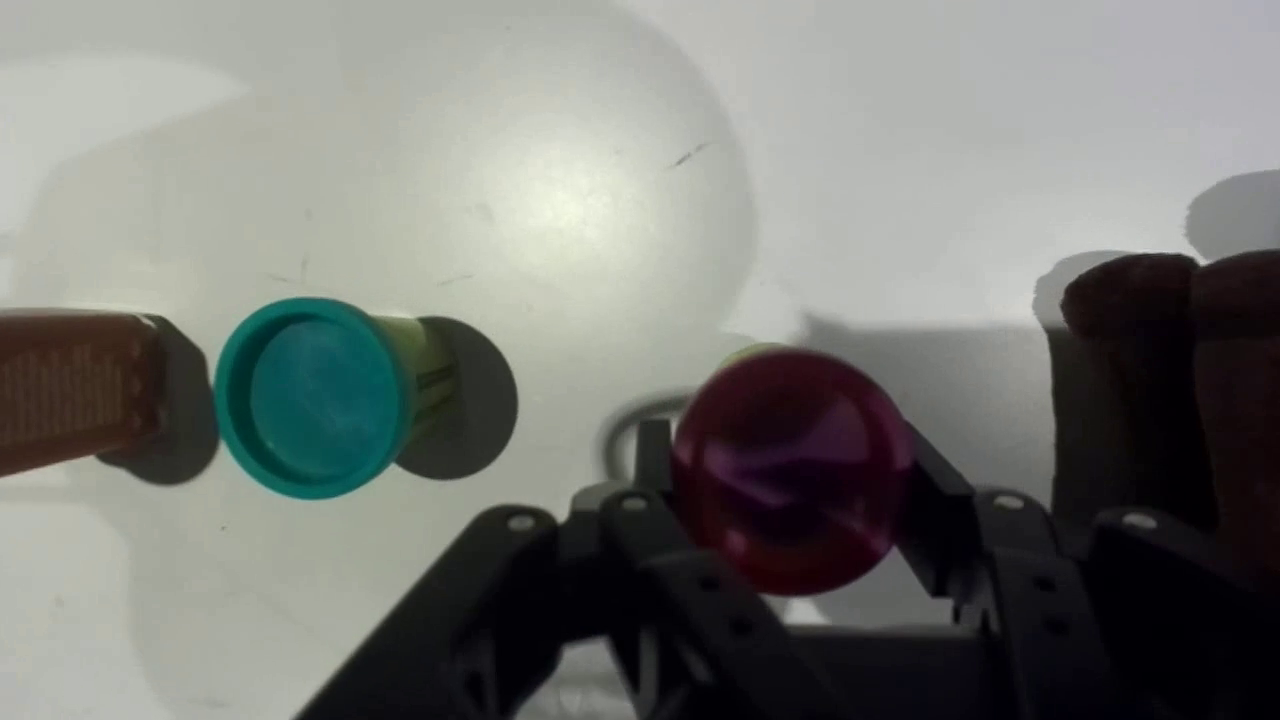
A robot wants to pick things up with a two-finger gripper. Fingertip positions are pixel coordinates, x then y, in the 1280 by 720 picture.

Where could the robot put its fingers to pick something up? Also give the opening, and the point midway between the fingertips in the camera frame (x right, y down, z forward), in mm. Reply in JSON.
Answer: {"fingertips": [[329, 261], [396, 506]], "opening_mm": 73, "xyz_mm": [-80, 6, 211]}

